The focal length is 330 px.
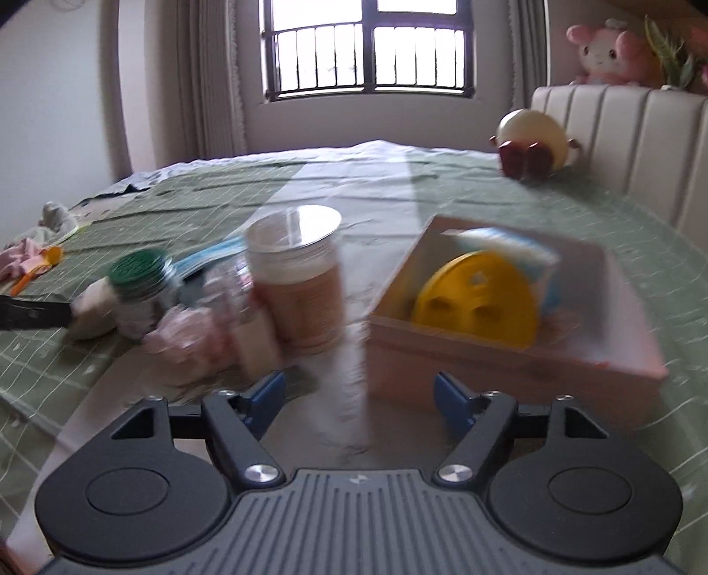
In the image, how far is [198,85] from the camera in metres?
1.709

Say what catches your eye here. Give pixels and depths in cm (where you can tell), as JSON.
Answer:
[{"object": "blue-and-white pack", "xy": [509, 248], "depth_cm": 21.4}, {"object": "pink plush", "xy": [606, 51]}, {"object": "pink box", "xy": [509, 367], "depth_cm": 16.6}, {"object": "cream-and-maroon plush", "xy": [531, 142], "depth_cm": 72.8}, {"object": "yellow disc", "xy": [478, 305], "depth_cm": 21.4}, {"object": "clear lid", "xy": [296, 230]}]

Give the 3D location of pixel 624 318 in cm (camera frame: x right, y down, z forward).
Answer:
(21.4, 1.4, 20.2)

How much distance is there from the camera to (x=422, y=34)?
1.586 m

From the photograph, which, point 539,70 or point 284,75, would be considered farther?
point 284,75

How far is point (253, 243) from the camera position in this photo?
0.226 metres

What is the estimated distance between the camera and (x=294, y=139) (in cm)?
199.0

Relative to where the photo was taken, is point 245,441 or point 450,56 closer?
point 245,441

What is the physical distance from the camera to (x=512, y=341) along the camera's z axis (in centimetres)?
21.2

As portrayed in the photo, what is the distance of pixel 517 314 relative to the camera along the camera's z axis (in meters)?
0.210

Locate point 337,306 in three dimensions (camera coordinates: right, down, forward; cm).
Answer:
(-1.6, 0.4, 26.3)

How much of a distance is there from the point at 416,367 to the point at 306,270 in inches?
3.92

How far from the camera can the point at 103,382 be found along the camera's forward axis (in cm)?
22.5

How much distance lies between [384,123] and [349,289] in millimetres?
1926

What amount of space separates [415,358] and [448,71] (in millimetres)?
2214

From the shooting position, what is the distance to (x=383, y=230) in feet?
1.524

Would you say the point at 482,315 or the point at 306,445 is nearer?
the point at 306,445

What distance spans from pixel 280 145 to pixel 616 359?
2.247m
